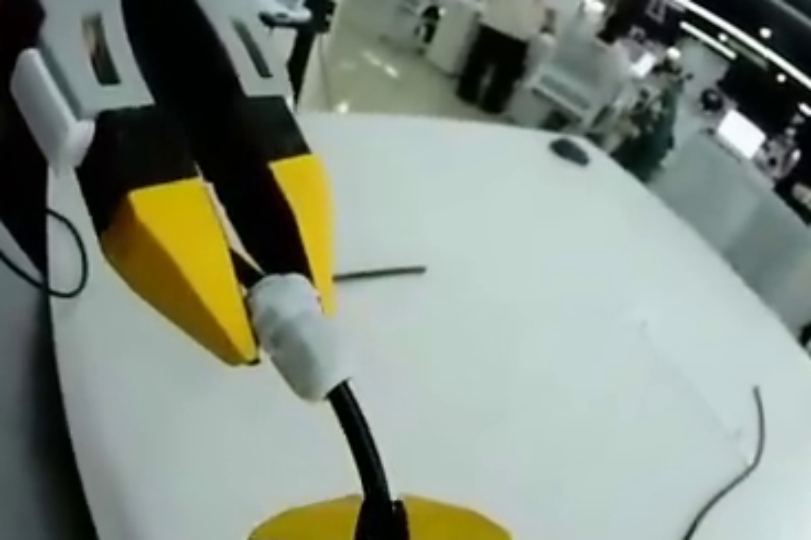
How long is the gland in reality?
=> ~3.3 centimeters
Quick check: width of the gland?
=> ~1.9 centimeters
